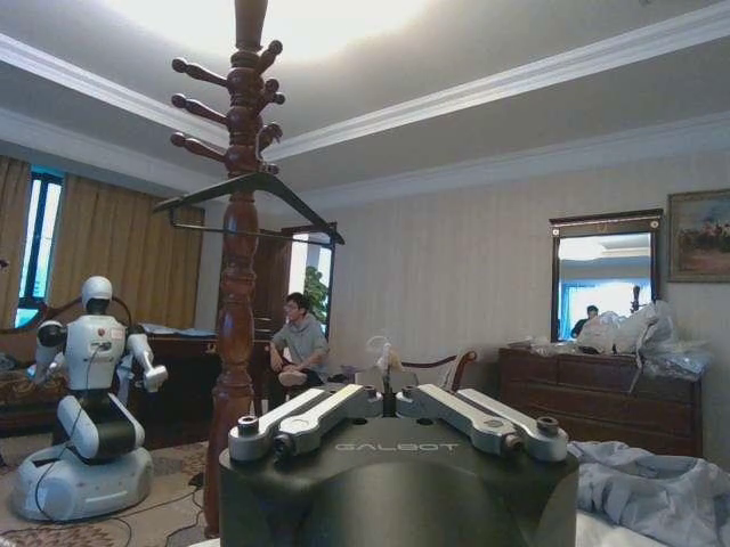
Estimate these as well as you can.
Please identify which of the spot at [97, 452] and the coat stand at [238, 295] is nearest the camera.
A) the spot at [97, 452]
B) the coat stand at [238, 295]
-> B
Please identify which of the spot at [435, 307] and the spot at [610, 229] is nearest the camera.
A) the spot at [610, 229]
B) the spot at [435, 307]
-> A
Please identify which of the spot at [654, 211] and the spot at [301, 131] is nearest the camera.
A) the spot at [301, 131]
B) the spot at [654, 211]
-> B
Please identify which of the spot at [181, 516] and the spot at [578, 248] is nearest the camera.
A) the spot at [181, 516]
B) the spot at [578, 248]
-> A
